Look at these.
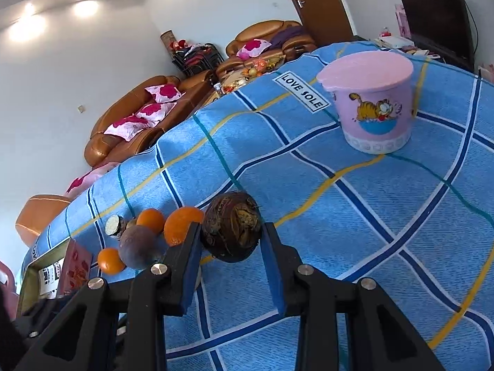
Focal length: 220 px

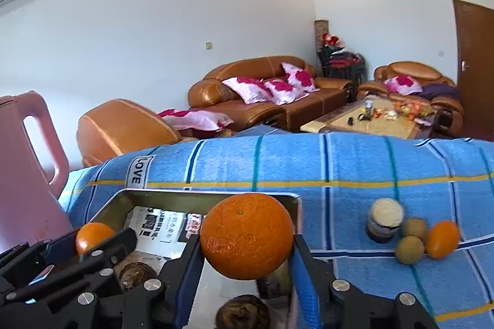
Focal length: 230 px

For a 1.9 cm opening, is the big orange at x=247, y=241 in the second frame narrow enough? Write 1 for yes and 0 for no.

0

